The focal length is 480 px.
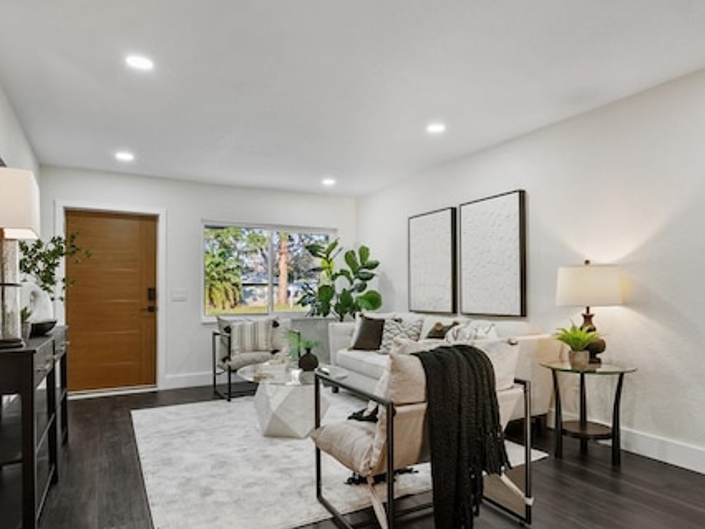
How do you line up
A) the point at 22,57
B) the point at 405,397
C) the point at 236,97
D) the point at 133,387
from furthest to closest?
the point at 133,387 → the point at 236,97 → the point at 22,57 → the point at 405,397

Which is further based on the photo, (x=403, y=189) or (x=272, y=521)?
(x=403, y=189)

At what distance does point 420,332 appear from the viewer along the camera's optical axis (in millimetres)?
5033

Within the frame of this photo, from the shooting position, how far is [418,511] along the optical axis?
99.3 inches

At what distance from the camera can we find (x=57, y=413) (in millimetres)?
3298

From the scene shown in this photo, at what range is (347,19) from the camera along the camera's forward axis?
2.59 m

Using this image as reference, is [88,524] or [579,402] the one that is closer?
[88,524]

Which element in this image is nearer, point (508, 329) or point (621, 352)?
point (621, 352)

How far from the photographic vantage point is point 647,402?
3259 millimetres

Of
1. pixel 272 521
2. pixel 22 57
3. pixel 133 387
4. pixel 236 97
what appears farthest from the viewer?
pixel 133 387

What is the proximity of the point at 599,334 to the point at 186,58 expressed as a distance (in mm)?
3478

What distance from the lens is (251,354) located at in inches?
210

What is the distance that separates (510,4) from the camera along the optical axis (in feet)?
7.90

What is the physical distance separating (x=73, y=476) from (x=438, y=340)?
297 centimetres

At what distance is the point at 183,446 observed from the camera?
369 centimetres

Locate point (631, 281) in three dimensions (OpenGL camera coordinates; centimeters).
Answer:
(207, -13, -343)

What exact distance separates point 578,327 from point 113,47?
3.74 metres

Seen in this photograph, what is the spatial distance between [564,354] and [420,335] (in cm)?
155

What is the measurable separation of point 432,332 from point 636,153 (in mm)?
2373

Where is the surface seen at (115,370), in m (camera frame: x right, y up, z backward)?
(-2.79, -1.27, -5.84)

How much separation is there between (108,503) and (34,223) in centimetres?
161

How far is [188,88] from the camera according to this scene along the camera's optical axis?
11.5 feet

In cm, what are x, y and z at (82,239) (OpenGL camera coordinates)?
(-309, 27, -576)
